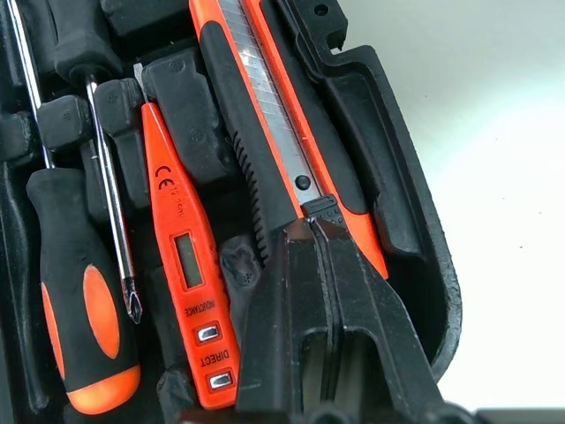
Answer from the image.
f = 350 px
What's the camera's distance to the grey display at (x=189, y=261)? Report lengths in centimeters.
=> 11.1 cm
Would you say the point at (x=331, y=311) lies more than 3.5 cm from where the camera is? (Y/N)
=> Y
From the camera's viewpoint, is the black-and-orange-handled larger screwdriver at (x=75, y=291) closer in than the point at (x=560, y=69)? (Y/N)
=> Y
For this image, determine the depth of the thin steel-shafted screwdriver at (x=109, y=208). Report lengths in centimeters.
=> 12.0 cm
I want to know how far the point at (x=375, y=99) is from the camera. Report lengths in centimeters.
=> 11.3 cm
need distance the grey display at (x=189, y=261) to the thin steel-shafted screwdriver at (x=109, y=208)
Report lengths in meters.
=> 0.036 m
